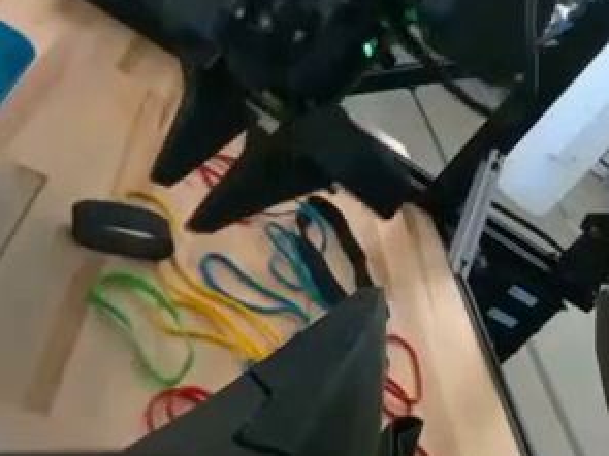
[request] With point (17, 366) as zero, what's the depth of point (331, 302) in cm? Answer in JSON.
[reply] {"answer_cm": 17.9}
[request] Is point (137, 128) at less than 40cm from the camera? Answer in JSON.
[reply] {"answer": false}
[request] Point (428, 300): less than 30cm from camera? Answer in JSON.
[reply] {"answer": false}
